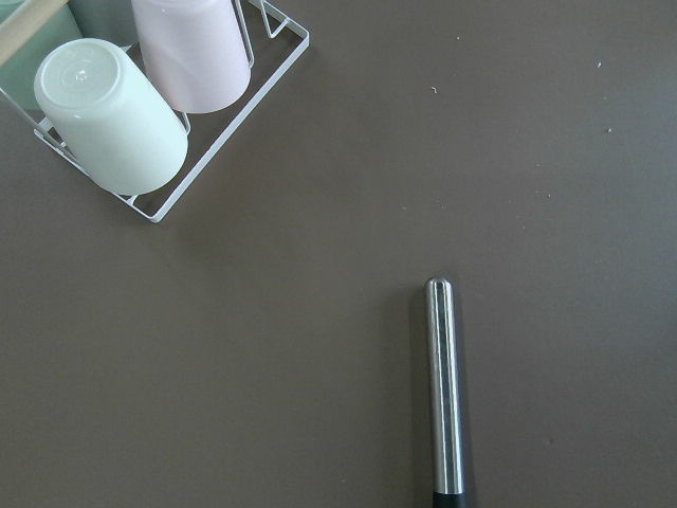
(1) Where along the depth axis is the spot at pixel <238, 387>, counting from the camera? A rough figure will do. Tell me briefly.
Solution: Around 409 millimetres.
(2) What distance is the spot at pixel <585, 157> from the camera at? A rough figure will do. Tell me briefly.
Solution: Roughly 475 millimetres from the viewpoint.
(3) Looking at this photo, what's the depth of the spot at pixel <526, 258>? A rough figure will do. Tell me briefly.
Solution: Approximately 451 millimetres.
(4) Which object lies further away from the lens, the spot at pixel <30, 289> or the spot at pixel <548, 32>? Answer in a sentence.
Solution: My answer is the spot at pixel <548, 32>.
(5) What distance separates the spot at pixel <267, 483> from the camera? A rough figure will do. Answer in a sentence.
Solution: The depth is 397 millimetres.
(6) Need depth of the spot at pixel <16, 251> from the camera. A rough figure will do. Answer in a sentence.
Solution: I'd say 417 millimetres.
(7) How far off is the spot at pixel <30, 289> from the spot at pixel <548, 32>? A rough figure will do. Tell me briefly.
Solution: Somewhere around 544 millimetres.
